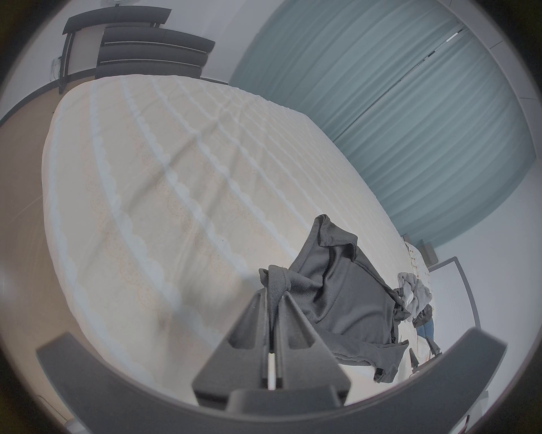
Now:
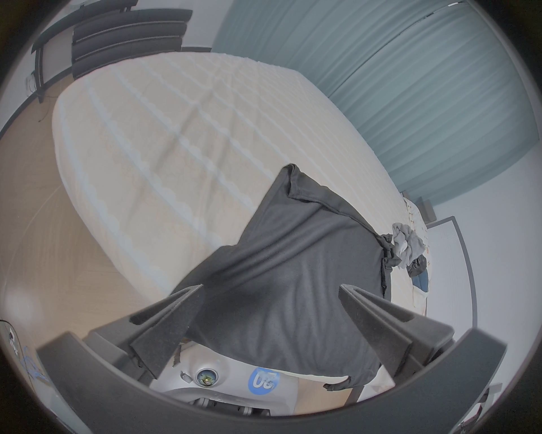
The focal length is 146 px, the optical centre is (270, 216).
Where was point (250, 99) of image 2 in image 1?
[257, 137]
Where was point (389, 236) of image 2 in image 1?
[401, 290]
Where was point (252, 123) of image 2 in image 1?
[256, 164]
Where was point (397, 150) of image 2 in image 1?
[398, 194]
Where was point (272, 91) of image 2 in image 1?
[280, 131]
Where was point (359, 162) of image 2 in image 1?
[364, 209]
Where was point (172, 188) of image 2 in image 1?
[144, 238]
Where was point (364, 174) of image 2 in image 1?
[370, 221]
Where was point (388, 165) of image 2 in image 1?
[389, 209]
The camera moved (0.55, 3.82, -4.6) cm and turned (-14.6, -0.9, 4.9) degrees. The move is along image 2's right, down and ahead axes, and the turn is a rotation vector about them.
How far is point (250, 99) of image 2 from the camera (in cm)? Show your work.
In image 1: (257, 137)
Lens distortion: too large to triangulate
Estimated depth ≈ 32.2 cm
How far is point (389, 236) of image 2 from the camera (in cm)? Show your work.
In image 1: (401, 290)
Lens distortion: too large to triangulate
Estimated depth ≈ 42.9 cm
